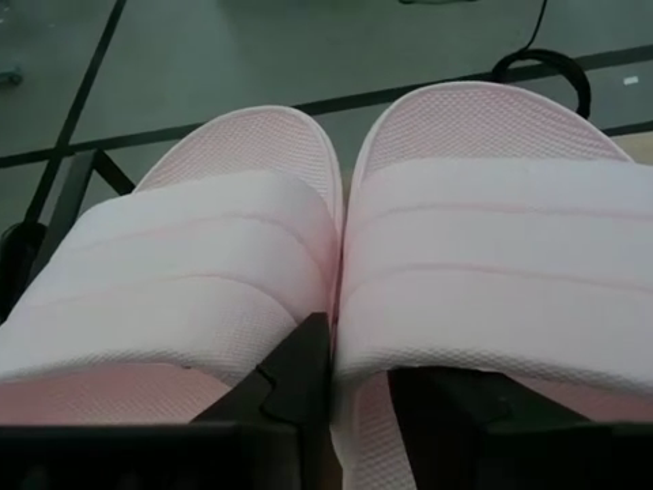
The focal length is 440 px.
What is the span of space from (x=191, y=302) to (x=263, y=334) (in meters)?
0.017

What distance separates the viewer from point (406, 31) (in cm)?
180.5

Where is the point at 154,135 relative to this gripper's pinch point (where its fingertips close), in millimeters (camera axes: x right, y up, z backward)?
(-718, 473, -1685)

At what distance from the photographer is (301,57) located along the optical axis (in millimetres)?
1862

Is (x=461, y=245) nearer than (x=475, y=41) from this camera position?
Yes

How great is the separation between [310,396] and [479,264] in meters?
0.044

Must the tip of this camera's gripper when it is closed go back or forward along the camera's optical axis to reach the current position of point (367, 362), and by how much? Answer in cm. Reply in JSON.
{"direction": "back", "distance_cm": 2.6}

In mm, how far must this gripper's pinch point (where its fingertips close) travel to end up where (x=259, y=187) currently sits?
46

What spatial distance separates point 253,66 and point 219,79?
0.159 meters

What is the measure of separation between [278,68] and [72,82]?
106.3 cm

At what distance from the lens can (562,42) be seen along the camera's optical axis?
63.30 inches

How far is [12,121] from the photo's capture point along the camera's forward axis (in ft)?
6.685

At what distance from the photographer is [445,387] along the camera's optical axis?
6.9 centimetres

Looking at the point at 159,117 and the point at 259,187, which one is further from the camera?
the point at 159,117

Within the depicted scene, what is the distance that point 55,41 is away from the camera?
2.328 meters

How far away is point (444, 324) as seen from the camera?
81 mm

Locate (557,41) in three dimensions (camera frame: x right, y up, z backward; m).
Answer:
(0.831, 0.734, -1.613)

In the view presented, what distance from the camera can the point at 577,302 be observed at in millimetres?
83

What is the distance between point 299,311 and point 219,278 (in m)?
0.020

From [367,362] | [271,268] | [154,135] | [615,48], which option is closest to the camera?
[367,362]

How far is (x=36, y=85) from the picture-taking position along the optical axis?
2158 millimetres

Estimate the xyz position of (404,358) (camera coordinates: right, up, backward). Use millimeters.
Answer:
(14, -21, -80)

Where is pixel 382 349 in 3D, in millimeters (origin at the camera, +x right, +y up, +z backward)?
(10, -19, -83)

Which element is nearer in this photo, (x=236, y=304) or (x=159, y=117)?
(x=236, y=304)

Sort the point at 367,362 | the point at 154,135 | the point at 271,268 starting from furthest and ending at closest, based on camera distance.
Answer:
the point at 154,135 > the point at 271,268 > the point at 367,362

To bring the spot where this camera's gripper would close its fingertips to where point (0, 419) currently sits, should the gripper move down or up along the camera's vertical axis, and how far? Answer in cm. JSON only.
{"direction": "down", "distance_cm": 2.2}
